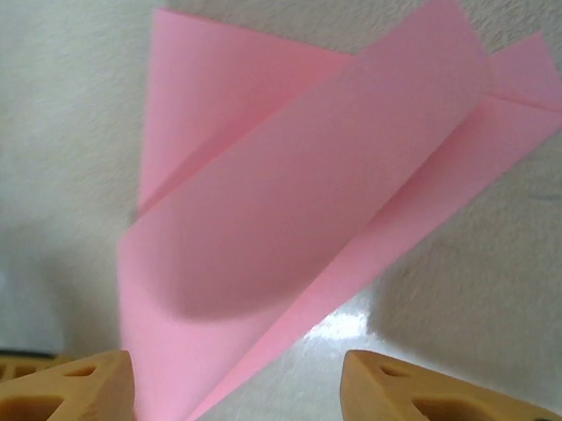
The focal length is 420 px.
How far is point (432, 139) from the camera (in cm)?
7.6
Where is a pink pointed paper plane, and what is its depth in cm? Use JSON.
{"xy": [300, 164], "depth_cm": 9.0}
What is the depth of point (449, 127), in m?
0.07
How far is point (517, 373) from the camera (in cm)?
8.6
